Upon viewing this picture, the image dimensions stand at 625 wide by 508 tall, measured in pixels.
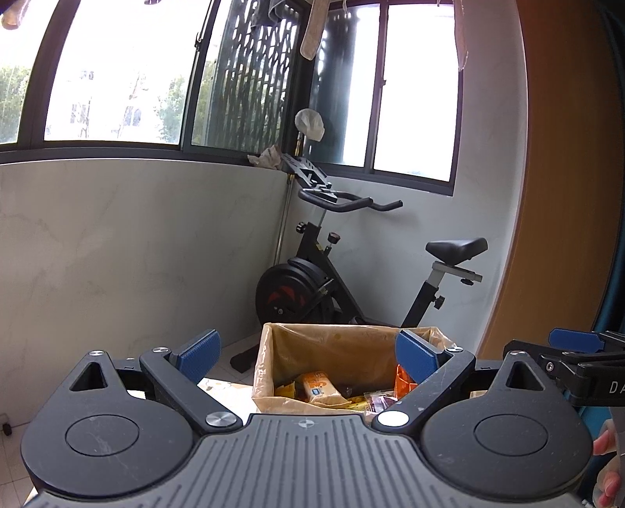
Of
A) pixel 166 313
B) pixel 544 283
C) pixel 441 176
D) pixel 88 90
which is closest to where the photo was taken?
pixel 544 283

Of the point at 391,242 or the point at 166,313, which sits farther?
the point at 391,242

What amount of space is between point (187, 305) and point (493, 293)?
1391 millimetres

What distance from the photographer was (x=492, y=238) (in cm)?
109.3

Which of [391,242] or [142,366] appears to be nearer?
[142,366]

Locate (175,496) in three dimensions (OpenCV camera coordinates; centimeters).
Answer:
(-2.4, 4.1, 3.5)

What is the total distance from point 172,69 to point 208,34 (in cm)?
28.0

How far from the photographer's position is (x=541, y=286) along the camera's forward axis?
0.558m

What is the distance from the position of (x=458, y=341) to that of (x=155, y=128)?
1.699 metres

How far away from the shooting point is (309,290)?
134.6cm

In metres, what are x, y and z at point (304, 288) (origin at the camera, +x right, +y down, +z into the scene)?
(-0.020, 0.103, 1.358)

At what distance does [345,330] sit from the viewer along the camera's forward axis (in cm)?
46.3

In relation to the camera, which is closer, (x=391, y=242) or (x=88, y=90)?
(x=88, y=90)

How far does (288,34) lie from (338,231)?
146.8 centimetres

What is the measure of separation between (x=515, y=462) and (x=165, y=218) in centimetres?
125.1

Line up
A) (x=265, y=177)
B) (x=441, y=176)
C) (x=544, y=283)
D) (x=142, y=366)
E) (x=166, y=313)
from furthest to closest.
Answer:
(x=265, y=177)
(x=441, y=176)
(x=166, y=313)
(x=544, y=283)
(x=142, y=366)

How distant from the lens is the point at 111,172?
2.756 feet

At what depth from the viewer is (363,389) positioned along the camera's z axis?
0.472m

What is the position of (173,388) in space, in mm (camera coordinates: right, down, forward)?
(-38, 34, 71)

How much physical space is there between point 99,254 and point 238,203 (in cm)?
72.0

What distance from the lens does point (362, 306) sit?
1.531 m

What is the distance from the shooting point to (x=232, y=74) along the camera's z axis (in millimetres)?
1377

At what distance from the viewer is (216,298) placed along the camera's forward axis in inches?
56.54
